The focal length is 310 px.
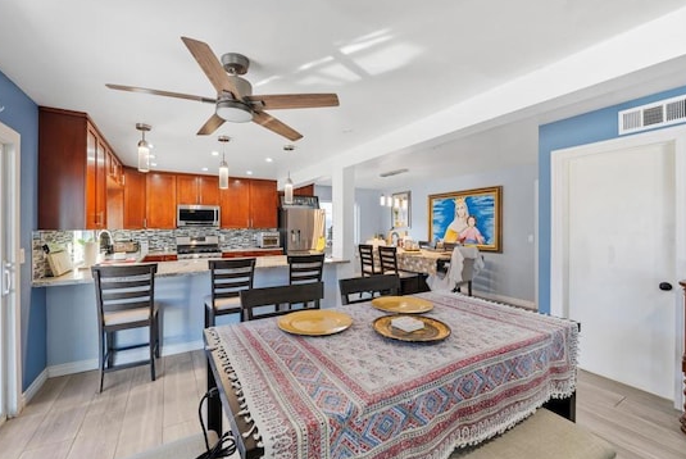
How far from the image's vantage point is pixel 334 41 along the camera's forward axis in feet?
5.64

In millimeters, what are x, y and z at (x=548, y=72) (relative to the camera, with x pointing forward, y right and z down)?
(2054, 1294, -995)

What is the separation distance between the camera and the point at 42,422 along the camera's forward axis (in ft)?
6.36

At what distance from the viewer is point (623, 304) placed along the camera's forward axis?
2.63 m

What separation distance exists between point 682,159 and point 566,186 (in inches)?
29.9

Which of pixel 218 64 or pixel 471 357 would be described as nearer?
pixel 471 357

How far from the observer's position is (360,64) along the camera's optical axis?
6.42 feet

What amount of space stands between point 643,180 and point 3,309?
184 inches

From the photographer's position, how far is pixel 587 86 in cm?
189

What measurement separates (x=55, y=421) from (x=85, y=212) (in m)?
1.63

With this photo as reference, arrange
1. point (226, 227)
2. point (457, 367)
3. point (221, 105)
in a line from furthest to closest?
point (226, 227)
point (221, 105)
point (457, 367)

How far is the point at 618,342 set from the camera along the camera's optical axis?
2.66 meters

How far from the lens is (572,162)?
2913 millimetres

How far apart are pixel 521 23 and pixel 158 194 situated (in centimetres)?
558

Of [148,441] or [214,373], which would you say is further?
[148,441]

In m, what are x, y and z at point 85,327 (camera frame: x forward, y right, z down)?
(2.63, -2.28, 0.87)

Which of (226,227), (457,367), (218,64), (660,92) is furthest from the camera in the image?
(226,227)

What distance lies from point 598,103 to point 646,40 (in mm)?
943

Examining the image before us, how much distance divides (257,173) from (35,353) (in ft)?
13.3

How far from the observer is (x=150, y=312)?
2.48m

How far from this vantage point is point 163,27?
5.11 ft

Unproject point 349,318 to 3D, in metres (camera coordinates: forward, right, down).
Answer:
(1.42, 0.02, 0.41)
